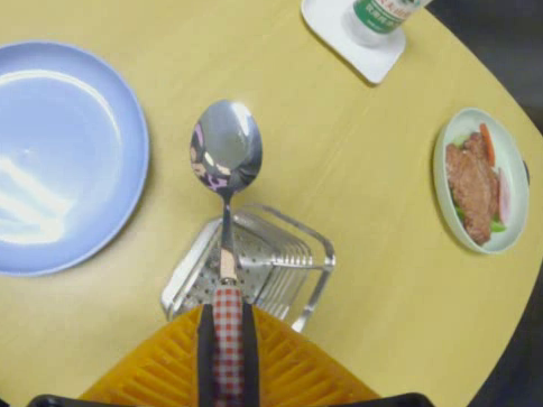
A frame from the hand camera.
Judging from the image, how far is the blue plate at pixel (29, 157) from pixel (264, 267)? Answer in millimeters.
Roughly 230 millimeters in a straight line.
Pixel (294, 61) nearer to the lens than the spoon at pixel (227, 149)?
No.
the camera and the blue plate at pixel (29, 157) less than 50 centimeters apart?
Yes.
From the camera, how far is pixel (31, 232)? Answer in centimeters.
Roughly 24.8 centimeters.
